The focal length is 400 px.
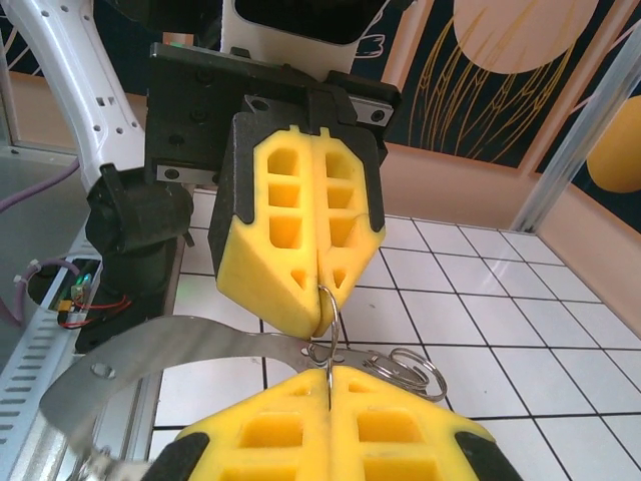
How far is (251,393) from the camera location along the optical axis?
38.2 centimetres

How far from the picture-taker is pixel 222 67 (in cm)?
12.9

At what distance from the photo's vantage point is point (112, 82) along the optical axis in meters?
0.374

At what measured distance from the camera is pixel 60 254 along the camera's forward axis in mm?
465

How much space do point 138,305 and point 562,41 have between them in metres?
0.783

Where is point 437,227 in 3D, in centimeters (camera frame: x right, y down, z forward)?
(22.3, -3.2, 75.2)

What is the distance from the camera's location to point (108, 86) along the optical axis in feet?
1.208

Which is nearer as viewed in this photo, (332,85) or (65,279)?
(332,85)

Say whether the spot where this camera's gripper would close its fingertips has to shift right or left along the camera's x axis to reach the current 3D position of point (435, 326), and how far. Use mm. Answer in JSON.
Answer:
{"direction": "right", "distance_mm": 151}

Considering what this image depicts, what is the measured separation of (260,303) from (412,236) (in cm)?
60.7

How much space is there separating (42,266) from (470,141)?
0.720 meters

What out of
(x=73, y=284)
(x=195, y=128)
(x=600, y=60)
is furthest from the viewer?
(x=600, y=60)

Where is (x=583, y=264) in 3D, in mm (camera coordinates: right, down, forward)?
(520, 38, 774)

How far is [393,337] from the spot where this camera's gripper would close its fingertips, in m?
0.416

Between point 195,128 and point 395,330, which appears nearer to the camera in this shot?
point 195,128

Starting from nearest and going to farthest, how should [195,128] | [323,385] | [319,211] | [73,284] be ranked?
[323,385] < [319,211] < [195,128] < [73,284]

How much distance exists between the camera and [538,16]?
647 mm

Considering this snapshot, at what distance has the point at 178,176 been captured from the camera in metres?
0.167

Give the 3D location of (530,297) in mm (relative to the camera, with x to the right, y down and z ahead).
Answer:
(342, 85, 639)

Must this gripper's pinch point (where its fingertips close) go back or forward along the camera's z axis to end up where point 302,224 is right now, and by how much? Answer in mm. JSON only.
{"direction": "forward", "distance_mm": 26}

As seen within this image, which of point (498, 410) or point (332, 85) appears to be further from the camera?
point (498, 410)

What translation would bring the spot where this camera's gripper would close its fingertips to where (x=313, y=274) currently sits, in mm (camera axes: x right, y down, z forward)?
(-4, -26, 22)

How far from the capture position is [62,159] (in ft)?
2.031

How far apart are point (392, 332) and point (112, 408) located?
1.032 ft

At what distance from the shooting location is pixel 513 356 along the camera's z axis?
0.515 metres

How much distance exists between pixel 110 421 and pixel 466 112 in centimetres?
71.6

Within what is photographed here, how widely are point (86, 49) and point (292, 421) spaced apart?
0.416 metres
